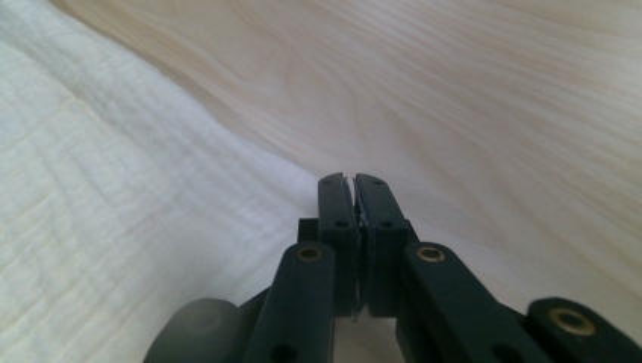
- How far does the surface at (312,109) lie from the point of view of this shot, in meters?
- about 0.144 meters
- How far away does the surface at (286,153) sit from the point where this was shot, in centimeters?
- about 13.6 centimeters
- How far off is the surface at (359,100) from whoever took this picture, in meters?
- about 0.143 meters
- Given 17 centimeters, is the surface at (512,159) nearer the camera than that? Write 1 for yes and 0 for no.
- 1
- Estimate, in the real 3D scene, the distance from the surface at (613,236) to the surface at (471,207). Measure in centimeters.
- about 4.5 centimeters
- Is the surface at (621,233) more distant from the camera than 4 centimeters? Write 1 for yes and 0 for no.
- 1
